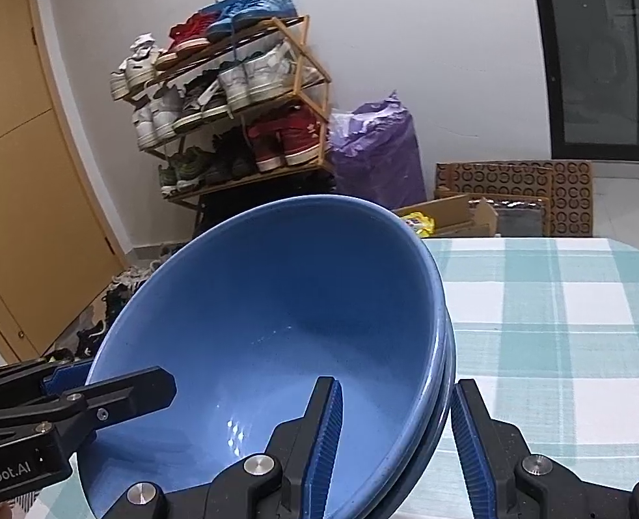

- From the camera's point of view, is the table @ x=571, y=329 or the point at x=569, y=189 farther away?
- The point at x=569, y=189.
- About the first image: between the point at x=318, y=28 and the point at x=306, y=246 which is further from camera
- The point at x=318, y=28.
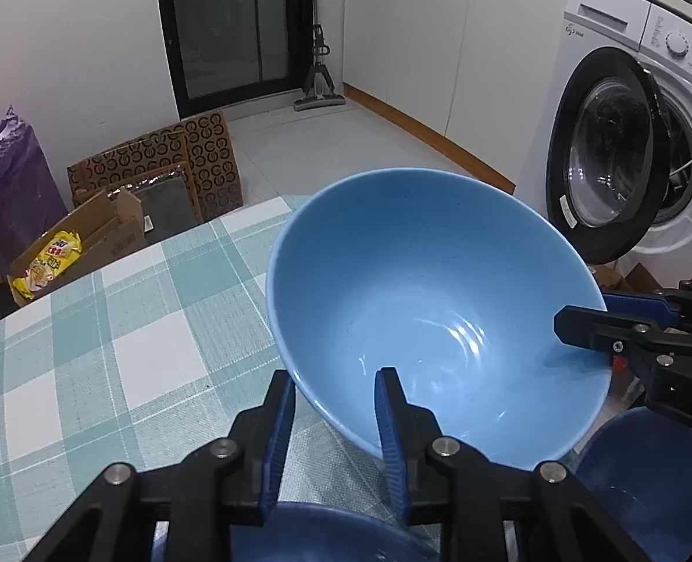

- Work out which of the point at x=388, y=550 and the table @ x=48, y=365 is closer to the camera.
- The point at x=388, y=550.
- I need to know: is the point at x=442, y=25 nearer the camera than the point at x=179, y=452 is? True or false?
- False.
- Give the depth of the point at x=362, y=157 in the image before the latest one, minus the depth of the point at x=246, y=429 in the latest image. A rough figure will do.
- 34 in.
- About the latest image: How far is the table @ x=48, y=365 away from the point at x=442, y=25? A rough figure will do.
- 56 in.
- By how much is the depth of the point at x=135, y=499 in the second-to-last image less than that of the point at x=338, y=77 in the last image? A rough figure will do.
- 64 in.
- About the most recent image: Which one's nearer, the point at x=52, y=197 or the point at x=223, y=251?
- The point at x=223, y=251.
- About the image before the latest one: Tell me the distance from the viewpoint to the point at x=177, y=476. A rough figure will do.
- 6 in.
